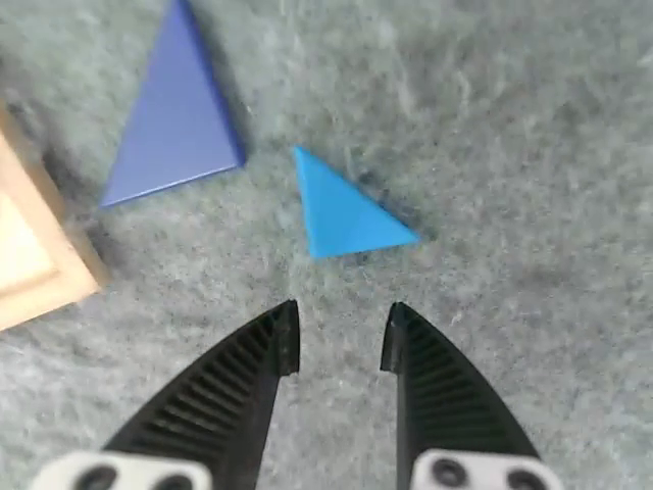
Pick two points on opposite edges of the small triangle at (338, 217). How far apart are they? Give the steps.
Actual size: about 2.4 cm
Edges: (311, 253), (359, 191)
Apparent size = sqrt((359 - 311)^2 + (253 - 191)^2) = 78 px
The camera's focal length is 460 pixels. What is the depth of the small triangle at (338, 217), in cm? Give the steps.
Depth = focal length * actual size / apparent size = 460 * 2.4 / 78 = 14.2 cm
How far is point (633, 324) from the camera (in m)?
0.157
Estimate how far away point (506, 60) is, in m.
0.131
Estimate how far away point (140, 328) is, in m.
0.165
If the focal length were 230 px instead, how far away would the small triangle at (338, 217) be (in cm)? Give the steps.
Depth = focal length * actual size / apparent size = 230 * 2.4 / 78 = 7.1 cm
